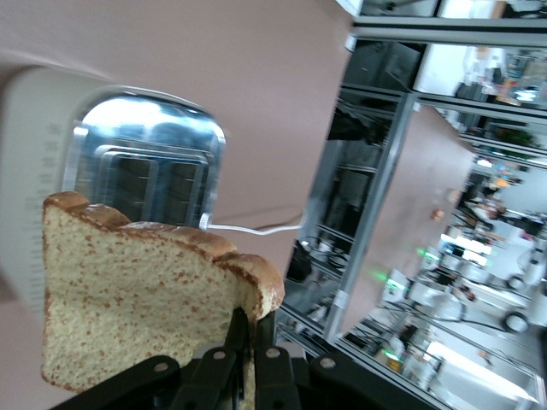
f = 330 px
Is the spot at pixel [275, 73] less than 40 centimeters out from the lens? no
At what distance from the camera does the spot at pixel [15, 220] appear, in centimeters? 32.1 centimeters
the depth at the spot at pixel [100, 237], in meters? 0.159 meters
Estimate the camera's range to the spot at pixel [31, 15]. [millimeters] 327 millimeters
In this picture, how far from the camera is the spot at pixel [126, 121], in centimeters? 25.4 centimeters
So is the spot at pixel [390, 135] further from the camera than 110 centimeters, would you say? yes
